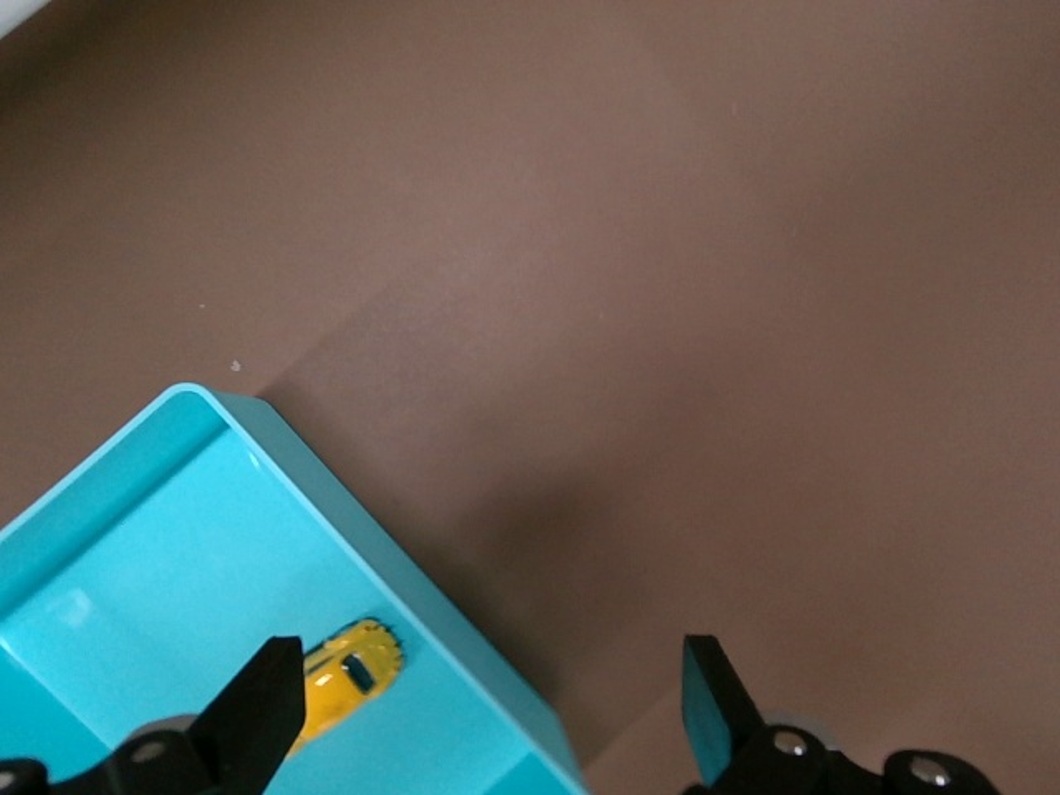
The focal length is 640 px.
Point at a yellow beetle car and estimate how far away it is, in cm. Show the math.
Position in the image: (355, 666)
Edges: (312, 651), (353, 711)
Apparent size = √((353 - 312)² + (711 - 651)²) = 73 px
Physical size ≈ 4.5 cm
Distance = focal length · physical size / apparent size = 640 · 4.5 / 73 = 39.5 cm
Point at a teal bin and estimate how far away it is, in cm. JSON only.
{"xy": [204, 537], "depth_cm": 40.3}
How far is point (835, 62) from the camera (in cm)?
43.3
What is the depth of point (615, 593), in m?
0.436
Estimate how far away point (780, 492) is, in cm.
44.4
